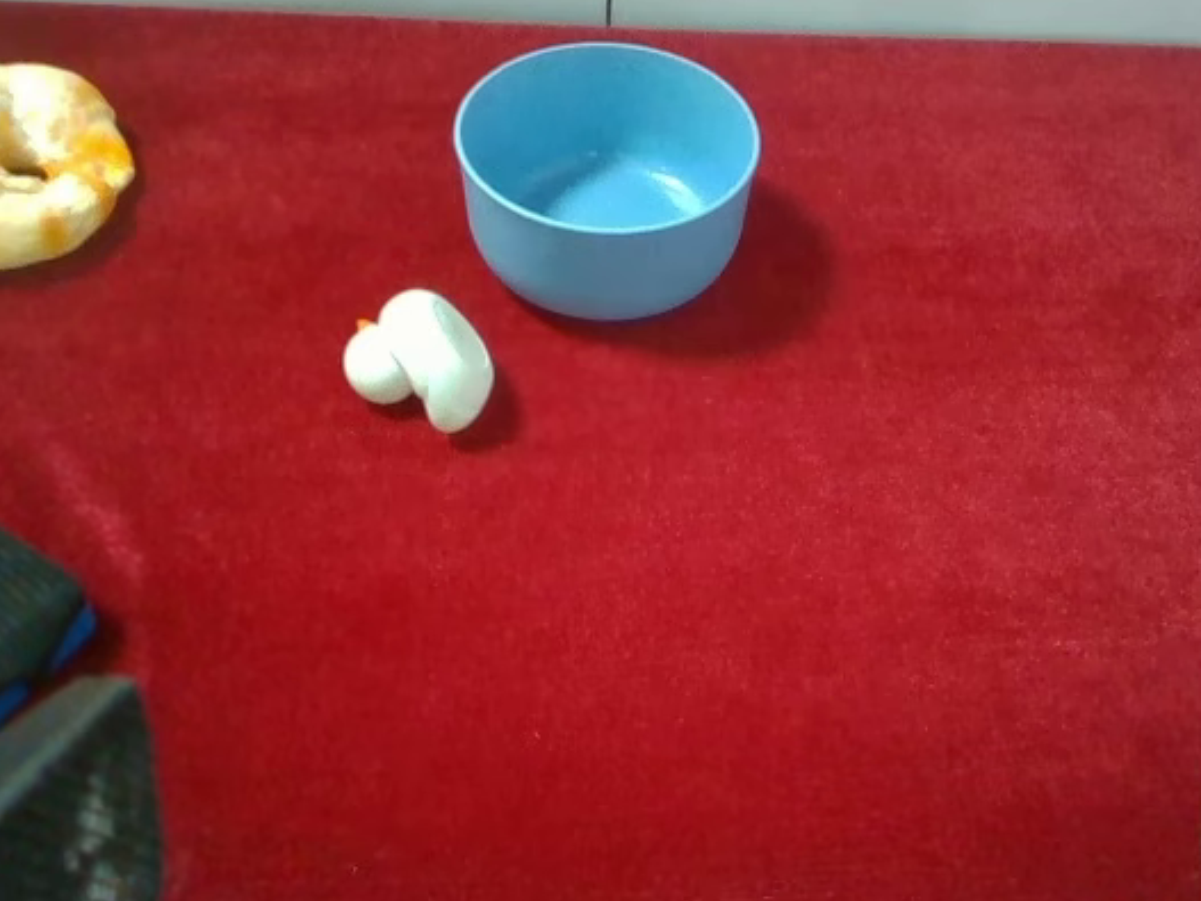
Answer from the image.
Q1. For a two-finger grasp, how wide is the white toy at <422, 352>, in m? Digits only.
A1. 0.037

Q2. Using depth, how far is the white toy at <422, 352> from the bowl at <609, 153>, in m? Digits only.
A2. 0.160

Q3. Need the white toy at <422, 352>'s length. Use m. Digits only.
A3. 0.055

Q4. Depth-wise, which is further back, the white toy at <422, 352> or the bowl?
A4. bowl

